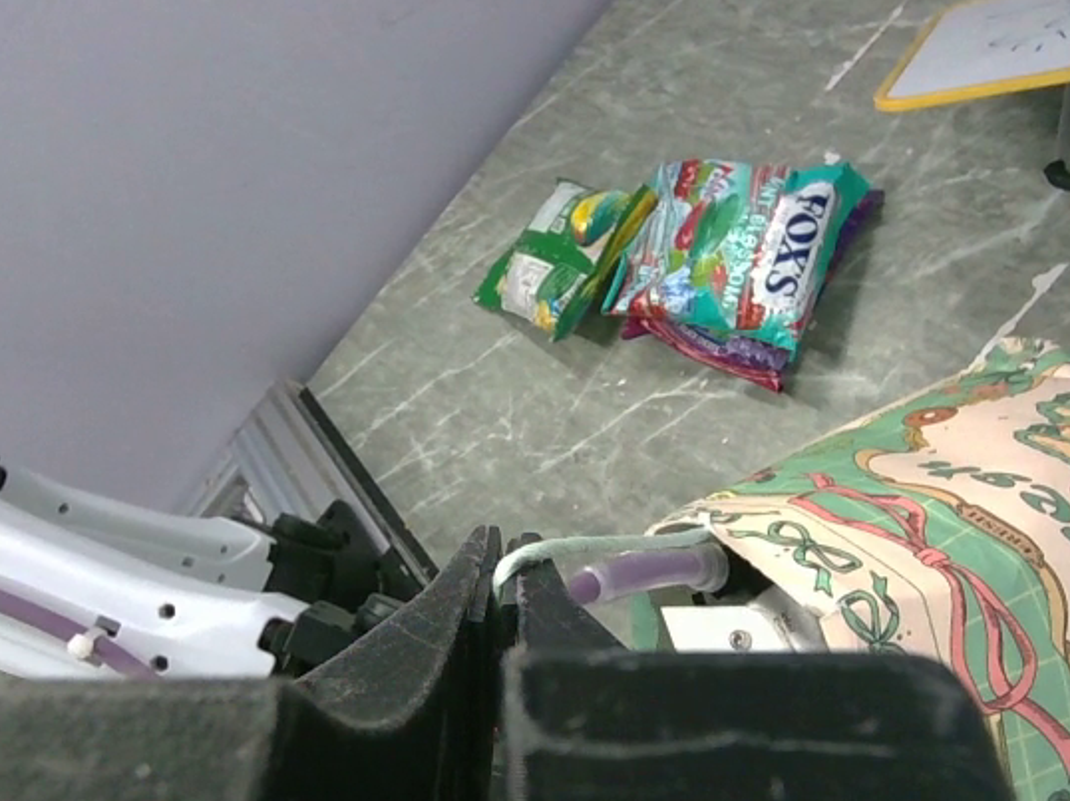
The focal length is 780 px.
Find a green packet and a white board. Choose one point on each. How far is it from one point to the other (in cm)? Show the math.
Green packet: at (555, 269), depth ≈ 61.2 cm
White board: at (1069, 30), depth ≈ 40.1 cm
Difference across the image ≈ 27.2 cm
Depth difference = 61.2 − 40.1 = 21.1 cm
Distance = √(difference across the image² + depth difference²) = √(27.2² + 21.1²) = 34.4 cm
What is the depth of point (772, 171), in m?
0.516
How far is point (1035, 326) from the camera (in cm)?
45.4
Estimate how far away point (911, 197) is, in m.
0.522
